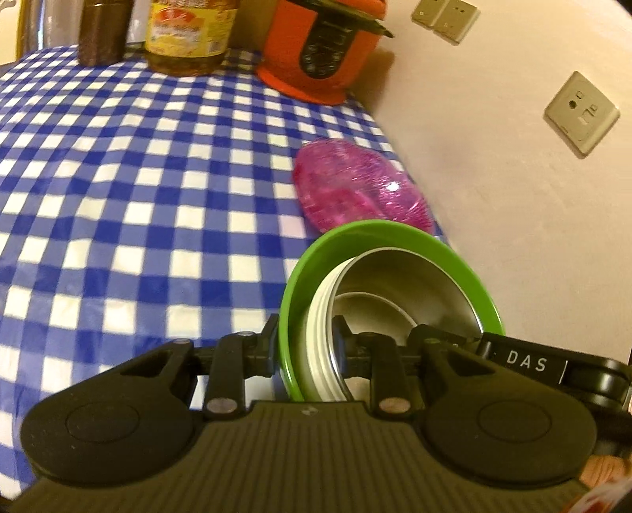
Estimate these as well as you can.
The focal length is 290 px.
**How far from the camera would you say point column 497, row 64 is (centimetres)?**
32.0cm

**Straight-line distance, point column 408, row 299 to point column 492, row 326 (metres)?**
0.062m

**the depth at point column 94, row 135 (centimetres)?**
29.8cm

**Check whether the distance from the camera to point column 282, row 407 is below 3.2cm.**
no

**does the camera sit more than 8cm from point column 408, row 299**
yes

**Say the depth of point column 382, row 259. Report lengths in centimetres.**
17.4cm

